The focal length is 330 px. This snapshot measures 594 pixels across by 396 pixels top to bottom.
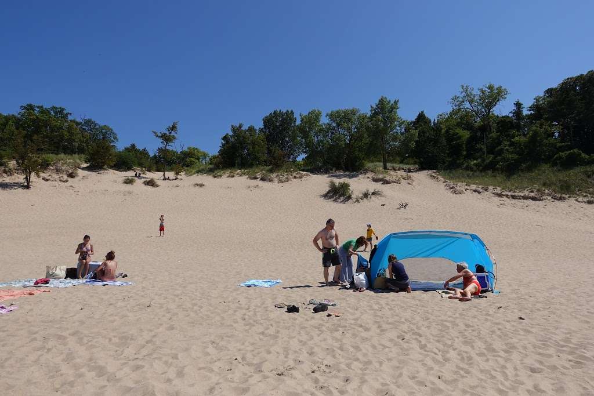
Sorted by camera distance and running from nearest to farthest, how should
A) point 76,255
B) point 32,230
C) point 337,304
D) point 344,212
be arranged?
1. point 337,304
2. point 76,255
3. point 32,230
4. point 344,212

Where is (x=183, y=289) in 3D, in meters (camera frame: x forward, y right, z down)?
(7.96, -2.76, 2.22)

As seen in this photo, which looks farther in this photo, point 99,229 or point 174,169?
point 174,169

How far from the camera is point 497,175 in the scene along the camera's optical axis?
31984 millimetres

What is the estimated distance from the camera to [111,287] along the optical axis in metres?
8.07

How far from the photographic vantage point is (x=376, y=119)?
35500 millimetres

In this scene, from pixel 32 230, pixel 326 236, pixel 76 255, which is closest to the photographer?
pixel 326 236

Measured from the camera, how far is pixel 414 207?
2684cm

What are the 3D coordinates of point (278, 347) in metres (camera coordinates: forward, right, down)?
(4.78, -0.27, 2.17)

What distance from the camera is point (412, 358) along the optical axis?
446cm

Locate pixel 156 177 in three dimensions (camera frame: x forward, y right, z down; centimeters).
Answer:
(4012, -1707, -255)

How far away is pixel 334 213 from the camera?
87.6 ft

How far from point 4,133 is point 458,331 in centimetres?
5162

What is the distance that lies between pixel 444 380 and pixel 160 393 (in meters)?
3.23

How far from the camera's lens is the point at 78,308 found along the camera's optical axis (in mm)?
6273

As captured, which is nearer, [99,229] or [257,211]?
[99,229]

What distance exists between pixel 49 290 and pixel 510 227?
2391cm

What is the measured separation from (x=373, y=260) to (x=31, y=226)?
2280 centimetres

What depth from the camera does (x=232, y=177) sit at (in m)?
36.9

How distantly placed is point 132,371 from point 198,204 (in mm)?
26243

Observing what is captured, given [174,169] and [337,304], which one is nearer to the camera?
[337,304]

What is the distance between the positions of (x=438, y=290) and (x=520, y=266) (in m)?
5.77

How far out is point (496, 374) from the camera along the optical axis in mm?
4031
